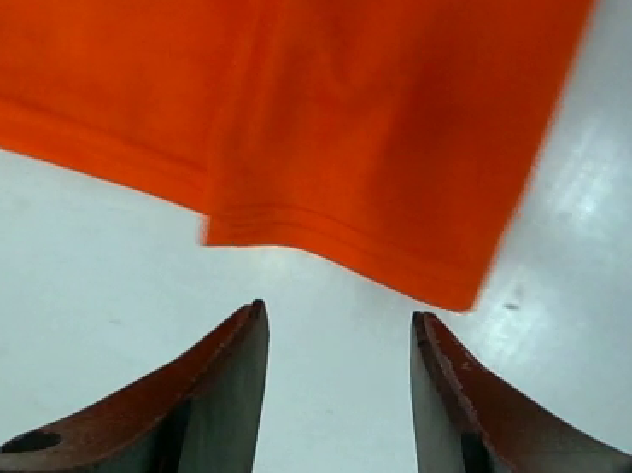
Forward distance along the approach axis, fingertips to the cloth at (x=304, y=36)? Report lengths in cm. ~9.6 centimeters
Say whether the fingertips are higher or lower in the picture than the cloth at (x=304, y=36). lower
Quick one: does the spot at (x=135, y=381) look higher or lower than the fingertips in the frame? lower
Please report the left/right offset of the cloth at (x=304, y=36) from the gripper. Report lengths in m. left by 0.014 meters
